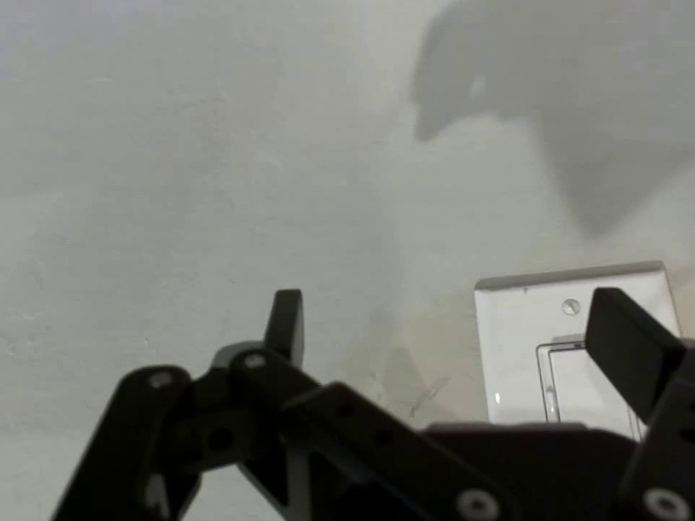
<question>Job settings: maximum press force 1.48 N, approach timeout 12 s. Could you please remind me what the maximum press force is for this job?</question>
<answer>The maximum press force is 1.48 N.</answer>
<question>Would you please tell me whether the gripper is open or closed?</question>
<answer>The gripper is open, with a wide gap between its fingers.</answer>
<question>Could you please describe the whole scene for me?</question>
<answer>A black robotic gripper reaches in from the bottom of the view towards a pale, slightly scuffed wall. A white light switch with a square plate is mounted on the wall at the lower right, partly hidden by one of the gripper's fingers. Soft shadows fall across the wall, most noticeably at the upper right.</answer>
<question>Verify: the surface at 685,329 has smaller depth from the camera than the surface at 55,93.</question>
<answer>yep</answer>
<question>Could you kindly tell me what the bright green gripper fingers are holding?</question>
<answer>The fingers are black, not green, and hold nothing.</answer>
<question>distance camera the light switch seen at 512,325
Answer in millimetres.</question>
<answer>Roughly 228 mm from the viewpoint.</answer>
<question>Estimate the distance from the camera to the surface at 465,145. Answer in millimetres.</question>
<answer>Close to 263 mm.</answer>
